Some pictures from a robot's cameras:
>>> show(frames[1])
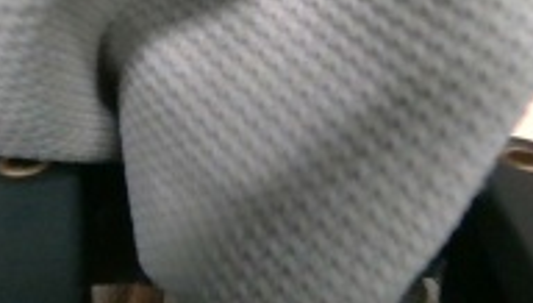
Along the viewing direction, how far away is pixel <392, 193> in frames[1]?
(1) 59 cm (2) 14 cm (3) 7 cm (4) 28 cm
3
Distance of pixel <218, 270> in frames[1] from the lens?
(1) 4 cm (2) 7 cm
2
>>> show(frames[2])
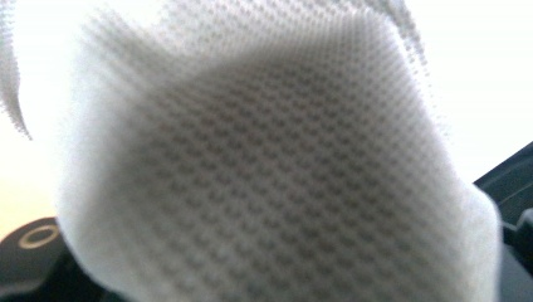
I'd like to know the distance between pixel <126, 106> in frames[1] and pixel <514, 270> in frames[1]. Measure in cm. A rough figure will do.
5 cm
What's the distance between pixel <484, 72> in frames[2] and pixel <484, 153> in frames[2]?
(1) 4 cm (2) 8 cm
2
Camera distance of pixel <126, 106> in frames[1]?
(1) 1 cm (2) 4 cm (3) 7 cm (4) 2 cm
3
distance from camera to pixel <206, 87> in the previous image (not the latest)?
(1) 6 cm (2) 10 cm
1
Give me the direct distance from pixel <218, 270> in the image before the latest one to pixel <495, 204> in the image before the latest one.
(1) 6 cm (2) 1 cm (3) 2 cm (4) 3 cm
4
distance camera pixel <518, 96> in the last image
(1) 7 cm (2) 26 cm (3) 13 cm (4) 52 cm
2
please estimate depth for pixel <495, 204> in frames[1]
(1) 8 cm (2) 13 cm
1
